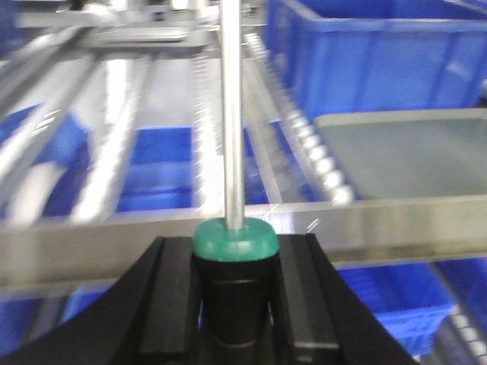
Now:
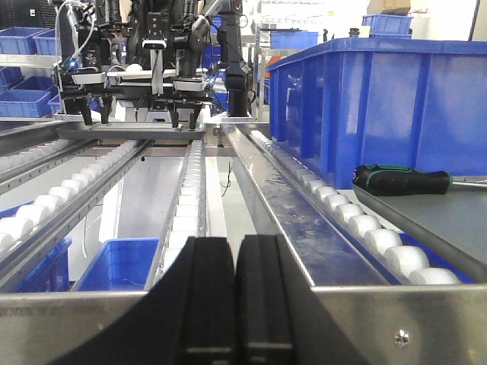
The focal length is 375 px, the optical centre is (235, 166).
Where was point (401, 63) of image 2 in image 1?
[354, 38]
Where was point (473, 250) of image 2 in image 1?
[367, 176]
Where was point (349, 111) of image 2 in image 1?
[316, 70]
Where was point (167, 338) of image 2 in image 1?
on the gripper
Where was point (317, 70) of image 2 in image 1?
[298, 26]
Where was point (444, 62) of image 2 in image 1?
[384, 36]
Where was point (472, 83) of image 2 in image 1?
[403, 49]
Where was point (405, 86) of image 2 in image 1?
[356, 53]
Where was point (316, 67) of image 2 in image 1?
[297, 24]
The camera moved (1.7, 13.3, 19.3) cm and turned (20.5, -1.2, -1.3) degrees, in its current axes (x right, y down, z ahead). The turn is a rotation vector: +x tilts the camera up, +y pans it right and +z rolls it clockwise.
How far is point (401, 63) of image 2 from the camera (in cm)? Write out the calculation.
In image 1: (354, 38)
Lens distortion: small
Corrected for the turn = (354, 38) rotated by (-20.5, 1.2, 1.3) degrees = (358, 179)
Shift in y = 179 - 63 = 116 px
Pixels from centre = 179 - 166 = 13 px
Depth = (focal length * move down - pixels from centre * move ahead) / shift = (375 * 13.3 - 13 * 19.3) / 116 = (4987.5 - 250.9) / 116 = 4736.6 / 116 = 40.8 cm
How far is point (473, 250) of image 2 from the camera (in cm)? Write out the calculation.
In image 1: (367, 176)
Lens distortion: small
Corrected for the turn = (367, 176) rotated by (-20.5, 1.2, 1.3) degrees = (385, 322)
Shift in x = 385 - 473 = -88 px
Pixels from centre = 385 - 235 = 150 px
Depth = (focal length * move right - pixels from centre * move ahead) / shift = (375 * 1.7 - 150 * 19.3) / (-88) = (637.5 - 2895) / (-88) = -2257.5 / (-88) = 25.7 cm
